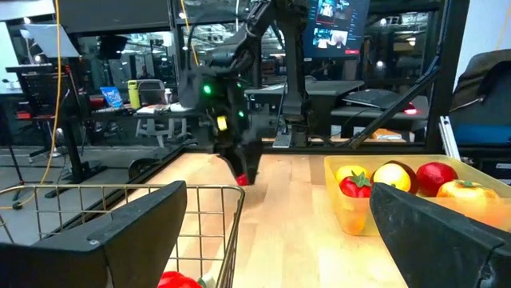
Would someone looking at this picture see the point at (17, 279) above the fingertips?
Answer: no
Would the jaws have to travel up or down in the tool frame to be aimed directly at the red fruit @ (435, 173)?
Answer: down
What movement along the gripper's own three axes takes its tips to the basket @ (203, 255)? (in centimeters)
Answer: 8.8 to the left; 21.4 down; 19.3 forward
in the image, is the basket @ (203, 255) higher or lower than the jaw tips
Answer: lower
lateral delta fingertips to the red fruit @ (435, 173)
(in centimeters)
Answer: 26.6 to the right
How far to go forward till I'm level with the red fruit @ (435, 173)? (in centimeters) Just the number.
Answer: 26.6
